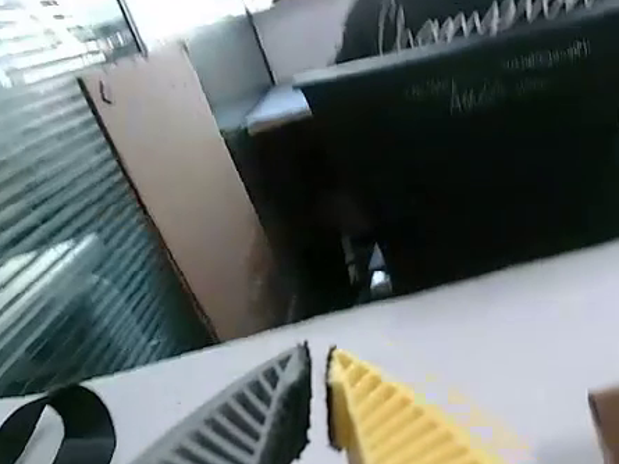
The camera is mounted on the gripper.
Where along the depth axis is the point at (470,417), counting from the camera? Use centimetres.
Roughly 40.7 centimetres from the viewpoint.
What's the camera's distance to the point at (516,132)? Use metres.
Around 0.621 metres.
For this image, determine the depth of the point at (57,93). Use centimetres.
Roughly 107.7 centimetres from the viewpoint.
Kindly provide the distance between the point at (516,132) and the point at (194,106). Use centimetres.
Looks like 90.7 centimetres.
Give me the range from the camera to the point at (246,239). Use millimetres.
Around 1488 millimetres.
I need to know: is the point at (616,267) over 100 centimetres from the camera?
nope
